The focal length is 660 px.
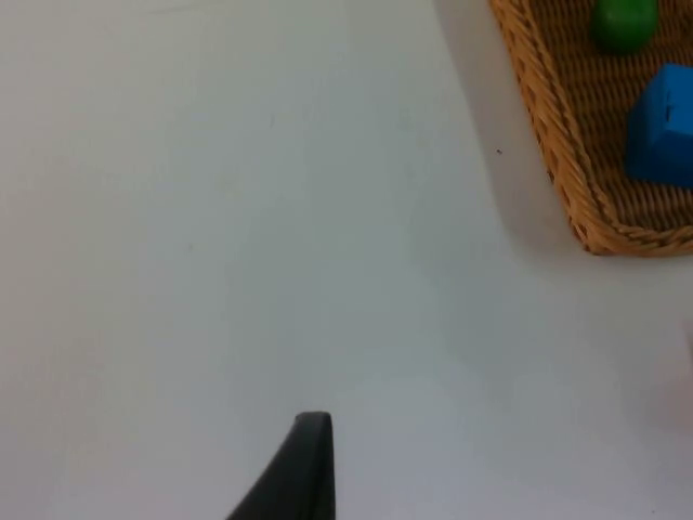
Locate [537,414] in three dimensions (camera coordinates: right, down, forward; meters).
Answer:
(0.106, 0.081, 0.379)

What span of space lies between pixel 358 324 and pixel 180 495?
0.439ft

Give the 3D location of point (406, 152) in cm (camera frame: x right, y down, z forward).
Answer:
(3.7, -8.0, 44.2)

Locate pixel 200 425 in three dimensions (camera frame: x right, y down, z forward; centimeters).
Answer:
(-8.1, 8.3, 36.2)

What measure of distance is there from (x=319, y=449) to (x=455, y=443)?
0.932 ft

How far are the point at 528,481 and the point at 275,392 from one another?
147 millimetres

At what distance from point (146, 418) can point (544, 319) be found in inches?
9.30

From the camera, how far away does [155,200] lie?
0.414 m

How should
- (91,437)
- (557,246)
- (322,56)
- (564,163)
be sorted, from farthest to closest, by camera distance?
1. (322,56)
2. (557,246)
3. (564,163)
4. (91,437)

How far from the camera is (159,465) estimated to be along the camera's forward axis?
352 millimetres

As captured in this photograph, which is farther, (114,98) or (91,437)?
(114,98)

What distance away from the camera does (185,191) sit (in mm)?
418

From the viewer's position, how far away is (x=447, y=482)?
1.180ft

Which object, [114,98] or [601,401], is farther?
[114,98]

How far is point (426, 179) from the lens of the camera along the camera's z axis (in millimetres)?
435

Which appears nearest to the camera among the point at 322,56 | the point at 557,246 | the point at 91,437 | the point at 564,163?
the point at 91,437

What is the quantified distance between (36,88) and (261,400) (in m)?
0.257

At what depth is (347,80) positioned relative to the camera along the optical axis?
462 millimetres

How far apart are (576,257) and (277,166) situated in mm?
199

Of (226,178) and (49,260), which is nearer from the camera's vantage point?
(49,260)

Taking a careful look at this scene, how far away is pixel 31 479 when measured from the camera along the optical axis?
0.344m

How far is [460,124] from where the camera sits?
455mm

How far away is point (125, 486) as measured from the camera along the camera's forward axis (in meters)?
0.346
